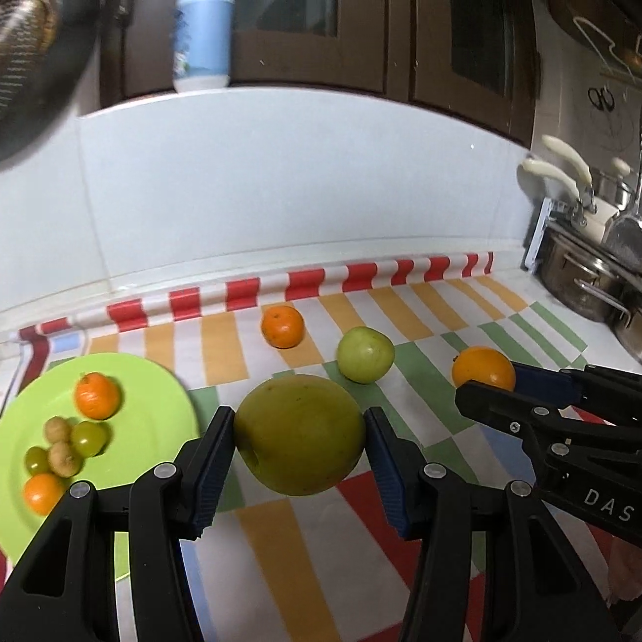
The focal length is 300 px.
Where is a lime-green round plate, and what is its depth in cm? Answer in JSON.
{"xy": [153, 422], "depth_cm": 21.3}
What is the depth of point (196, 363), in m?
0.28
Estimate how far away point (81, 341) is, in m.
0.30
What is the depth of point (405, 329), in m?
0.33
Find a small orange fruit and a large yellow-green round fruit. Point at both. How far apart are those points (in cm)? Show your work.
Small orange fruit: pixel (282, 322), depth ≈ 28.4 cm
Large yellow-green round fruit: pixel (298, 426), depth ≈ 9.5 cm
Gap in the image plane ≈ 4.5 cm
Depth gap = 28.4 - 9.5 = 18.9 cm
Total distance = √(gap in the image plane² + depth gap²) = √(4.5² + 18.9²) = 19.4 cm
